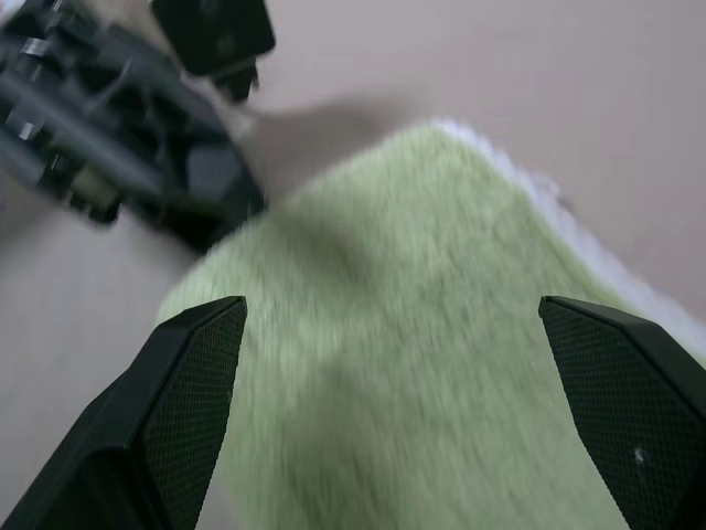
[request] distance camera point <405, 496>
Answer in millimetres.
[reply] 108 millimetres
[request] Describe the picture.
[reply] A fuzzy light green cloth with a white edge lies on a plain pale surface between two black gripper fingers, with a blurry black mechanical device at the upper left.
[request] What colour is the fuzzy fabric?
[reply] Light green
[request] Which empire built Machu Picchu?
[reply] The Inca Empire built Machu Picchu.
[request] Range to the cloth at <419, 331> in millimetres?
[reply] 128 millimetres
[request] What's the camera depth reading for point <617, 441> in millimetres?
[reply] 74 millimetres
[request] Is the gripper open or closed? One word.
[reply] Open
